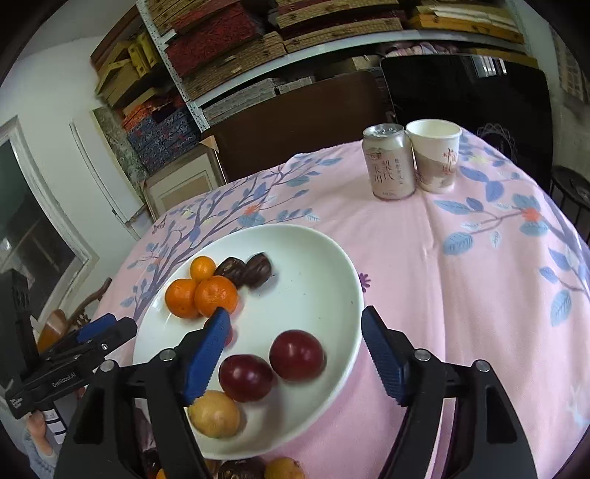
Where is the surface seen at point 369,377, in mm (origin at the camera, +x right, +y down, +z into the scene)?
(53, 92, 141)

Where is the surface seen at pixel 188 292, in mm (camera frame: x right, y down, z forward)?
(-115, 43, 221)

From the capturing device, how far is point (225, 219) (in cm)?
40.2

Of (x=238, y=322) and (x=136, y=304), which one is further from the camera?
(x=136, y=304)

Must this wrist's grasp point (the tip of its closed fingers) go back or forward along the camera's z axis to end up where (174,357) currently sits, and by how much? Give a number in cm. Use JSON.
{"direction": "back", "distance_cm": 6.0}

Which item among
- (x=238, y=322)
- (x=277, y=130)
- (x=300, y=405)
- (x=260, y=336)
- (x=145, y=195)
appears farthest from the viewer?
(x=145, y=195)

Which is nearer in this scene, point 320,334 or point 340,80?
point 320,334

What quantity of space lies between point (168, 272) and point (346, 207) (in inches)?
12.12

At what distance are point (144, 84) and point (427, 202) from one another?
5.324 feet

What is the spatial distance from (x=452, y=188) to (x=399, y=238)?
0.117 m

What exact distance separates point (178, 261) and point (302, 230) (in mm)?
247

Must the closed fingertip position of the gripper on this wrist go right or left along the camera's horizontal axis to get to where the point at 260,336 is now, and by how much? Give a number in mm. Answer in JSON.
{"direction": "left", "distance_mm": 34}

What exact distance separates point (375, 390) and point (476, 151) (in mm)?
383

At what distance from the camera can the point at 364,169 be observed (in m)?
0.349

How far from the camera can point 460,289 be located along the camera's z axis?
0.152 m

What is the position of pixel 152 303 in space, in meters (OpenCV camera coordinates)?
(-0.184, 0.066, 0.244)

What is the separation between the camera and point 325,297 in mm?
197

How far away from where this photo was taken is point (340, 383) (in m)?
0.117

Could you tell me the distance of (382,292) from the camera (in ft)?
0.618

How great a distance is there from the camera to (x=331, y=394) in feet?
0.370

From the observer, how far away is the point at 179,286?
222 millimetres

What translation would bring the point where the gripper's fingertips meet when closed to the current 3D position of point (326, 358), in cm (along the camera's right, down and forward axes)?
(2.1, 4.3, 2.6)

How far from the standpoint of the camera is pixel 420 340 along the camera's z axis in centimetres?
14.3

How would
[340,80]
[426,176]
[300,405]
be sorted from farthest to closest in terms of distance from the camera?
[340,80]
[426,176]
[300,405]

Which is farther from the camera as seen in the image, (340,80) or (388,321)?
(340,80)

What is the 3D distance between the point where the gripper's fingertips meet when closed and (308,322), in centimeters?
6.6

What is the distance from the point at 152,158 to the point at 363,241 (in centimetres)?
152.1
